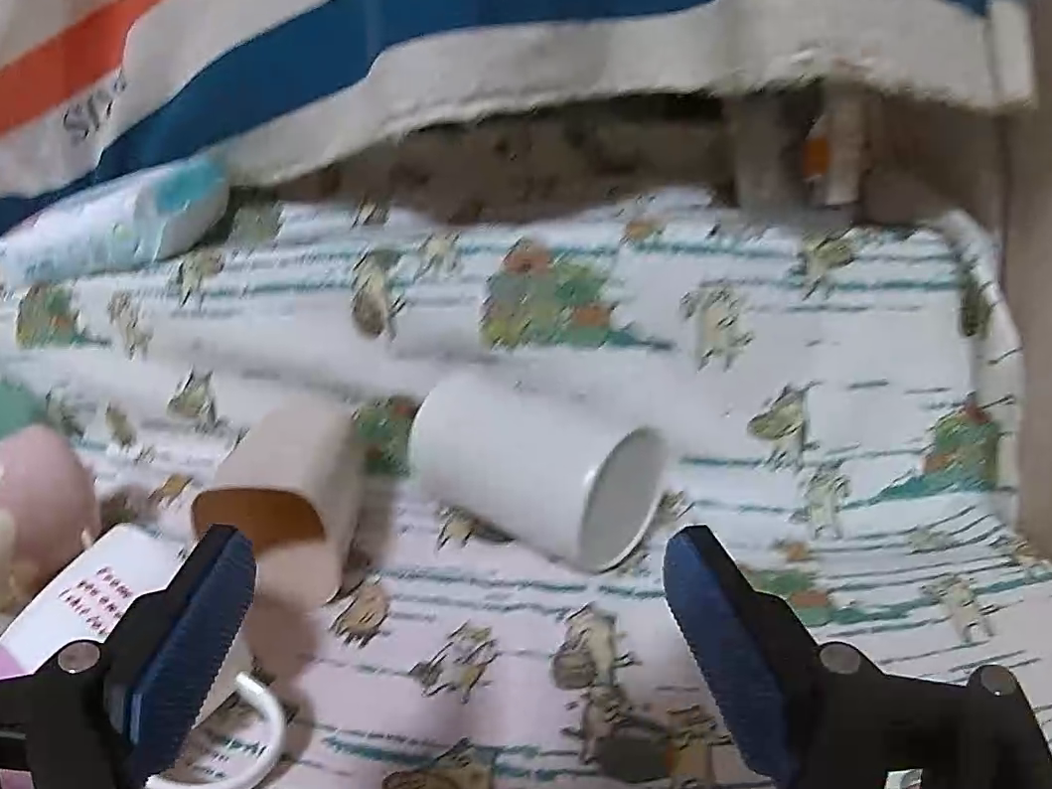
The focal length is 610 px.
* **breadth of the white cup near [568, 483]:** 0.069m.
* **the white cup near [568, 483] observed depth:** 0.260m.
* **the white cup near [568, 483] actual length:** 0.131m.
